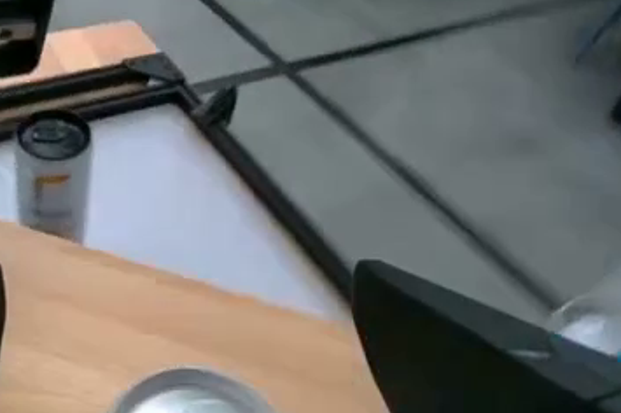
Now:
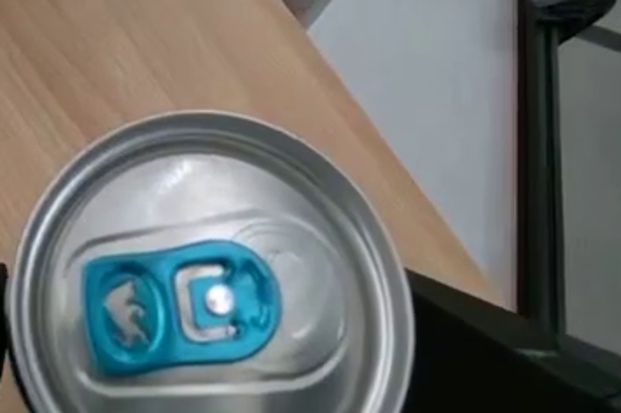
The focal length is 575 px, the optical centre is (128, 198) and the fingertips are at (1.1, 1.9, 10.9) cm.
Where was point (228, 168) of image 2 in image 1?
[156, 403]
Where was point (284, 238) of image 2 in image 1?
out of view
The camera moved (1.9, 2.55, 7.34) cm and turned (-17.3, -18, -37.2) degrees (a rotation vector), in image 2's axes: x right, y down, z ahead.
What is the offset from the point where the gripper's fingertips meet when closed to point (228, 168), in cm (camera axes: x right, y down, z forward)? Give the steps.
In image 1: (156, 403)
Lens distortion: small
With the camera's turn undone = (156, 403) rotated by (17.3, 18, 37.2) degrees = (251, 268)
Disparity in y = 268 - 168 = 100 px
Pixels from centre = 268 - 198 = 70 px
Depth = (focal length · move down - pixels from centre · move ahead) / disparity = (575 · 2.55 - 70 · 7.34) / 100 = (1466.25 - 513.8) / 100 = 952.45 / 100 = 9.5 cm
Right of the camera = (x - centre x) · depth / focal length = (228 - 128) · 9.5 / 575 = 1.7 cm
Down from the camera = (y - centre y) · depth / focal length = (168 - 198) · 9.5 / 575 = -0.5 cm
Offset = (right, down, depth) - fingertips = (1.7, -0.5, 9.5) - (1.1, 1.9, 10.9) = (0.6, -2.4, -1.4) cm
Between the fingers? no
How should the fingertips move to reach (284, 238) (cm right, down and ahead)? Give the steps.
In image 1: out of view, so can't triangulate
Depth ≈ 9.3 cm
Right of the camera = (x - centre x) · depth / focal length = (284 - 128) · 9.3 / 575 = 2.5 cm
Down from the camera = (y - centre y) · depth / focal length = (238 - 198) · 9.3 / 575 = 0.6 cm
Offset = (right, down, depth) - fingertips = (2.5, 0.6, 9.3) - (1.1, 1.9, 10.9) = (1.4, -1.3, -1.6) cm
Between the fingers? maybe
